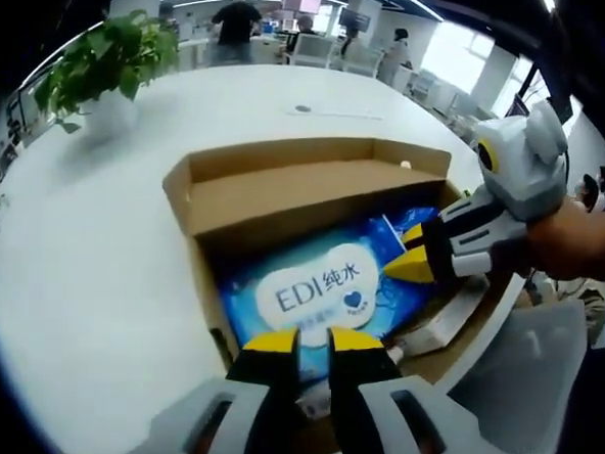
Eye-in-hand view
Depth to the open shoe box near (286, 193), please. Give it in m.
0.187 metres
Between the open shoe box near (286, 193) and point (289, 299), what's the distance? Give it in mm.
89 millimetres
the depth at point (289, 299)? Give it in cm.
16.8 centimetres
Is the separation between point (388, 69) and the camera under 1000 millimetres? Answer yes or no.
no
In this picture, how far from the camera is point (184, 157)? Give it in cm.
21.3 centimetres
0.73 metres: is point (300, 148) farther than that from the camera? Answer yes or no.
no
